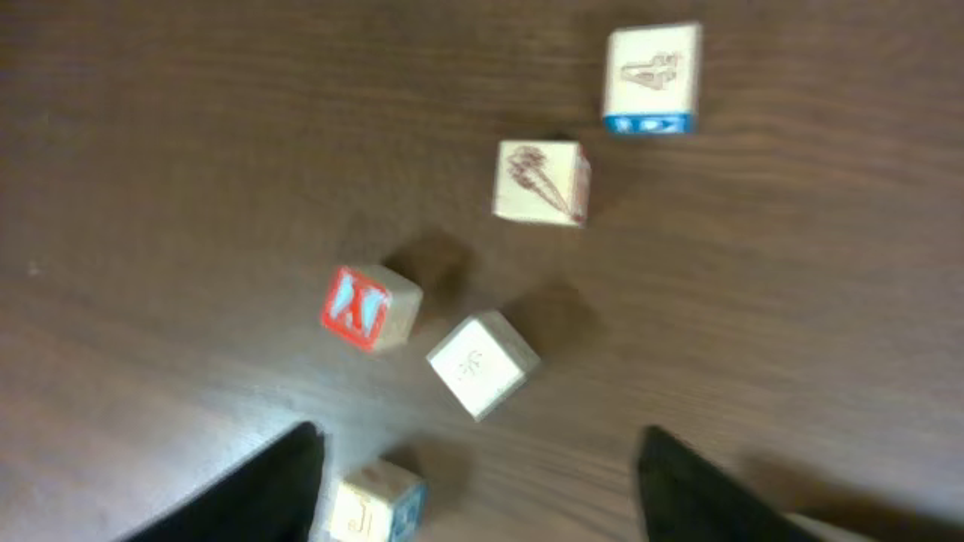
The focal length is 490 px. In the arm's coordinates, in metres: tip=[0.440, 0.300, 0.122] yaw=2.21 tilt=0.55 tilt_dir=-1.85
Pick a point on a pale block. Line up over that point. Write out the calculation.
Pale block: pixel (544, 166)
Going straight down, the gripper lands at: (580, 349)
Offset right in the image ≈ -0.009 m
Offset up in the image ≈ 0.074 m
Image right, in the arm's axes = (cos(yaw), sin(yaw)) = (cos(2.21), sin(2.21)) = (-0.597, 0.803)
Image up, in the arm's axes = (-sin(yaw), cos(yaw)) = (-0.803, -0.597)
Move = offset right × image right + offset up × image up = -0.009 × (-0.597, 0.803) + 0.074 × (-0.803, -0.597) = (-0.054, -0.051) m
New position = tip + move = (0.440, 0.300) + (-0.054, -0.051) = (0.386, 0.249) m
Length of the move = √((-0.054)² + (-0.051)²) = 0.074 m
Lined up already (within 0.02 m)? 0.074 ≥ 0.02, so no
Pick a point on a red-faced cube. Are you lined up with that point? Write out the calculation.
Red-faced cube: pixel (369, 310)
Going straight down, the gripper lands at: (580, 349)
Offset right in the image ≈ -0.087 m
Offset up in the image ≈ 0.016 m
Image right, in the arm's axes = (cos(yaw), sin(yaw)) = (cos(2.21), sin(2.21)) = (-0.597, 0.803)
Image up, in the arm's axes = (-sin(yaw), cos(yaw)) = (-0.803, -0.597)
Move = offset right × image right + offset up × image up = -0.087 × (-0.597, 0.803) + 0.016 × (-0.803, -0.597) = (0.039, -0.079) m
New position = tip + move = (0.440, 0.300) + (0.039, -0.079) = (0.479, 0.221) m
Length of the move = √(0.039² + (-0.079)²) = 0.088 m
Lined up (within 0.02 m)? 0.088 ≥ 0.02, so no
